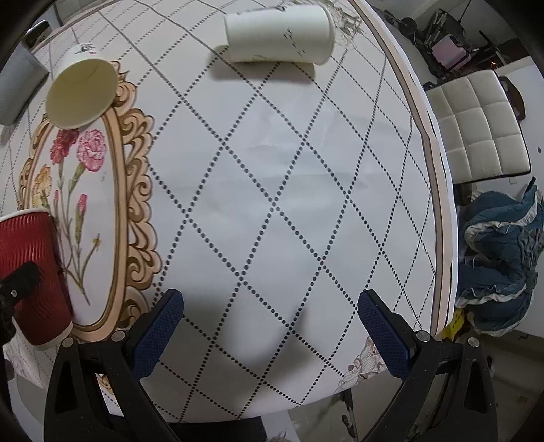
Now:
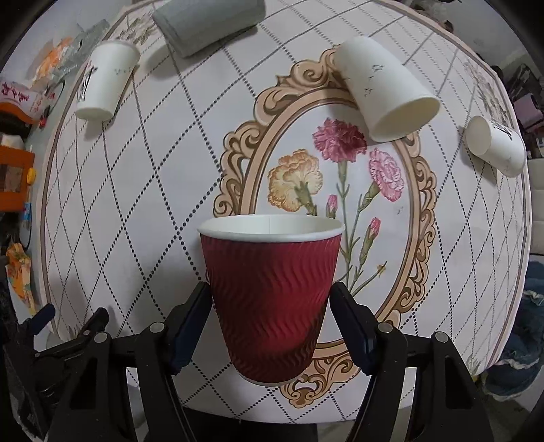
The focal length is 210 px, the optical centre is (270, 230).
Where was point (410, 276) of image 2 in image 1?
[129, 243]
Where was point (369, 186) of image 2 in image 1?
[76, 169]
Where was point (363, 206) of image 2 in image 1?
[71, 189]
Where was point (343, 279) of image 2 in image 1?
[71, 261]
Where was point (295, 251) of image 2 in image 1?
moved
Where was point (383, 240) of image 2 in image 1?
[93, 212]
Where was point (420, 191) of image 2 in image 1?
[125, 145]
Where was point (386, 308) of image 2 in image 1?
[118, 287]
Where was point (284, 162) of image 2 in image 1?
[36, 180]
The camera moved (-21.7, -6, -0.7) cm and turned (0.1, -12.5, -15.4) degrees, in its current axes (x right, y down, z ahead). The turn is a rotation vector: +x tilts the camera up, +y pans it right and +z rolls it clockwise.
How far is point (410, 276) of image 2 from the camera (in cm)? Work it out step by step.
In image 1: (129, 243)
Lens distortion: too large to triangulate
Estimated depth ≈ 17.0 cm
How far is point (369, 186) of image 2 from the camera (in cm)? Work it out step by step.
In image 1: (76, 169)
Lens distortion: too large to triangulate
Estimated depth ≈ 16.9 cm
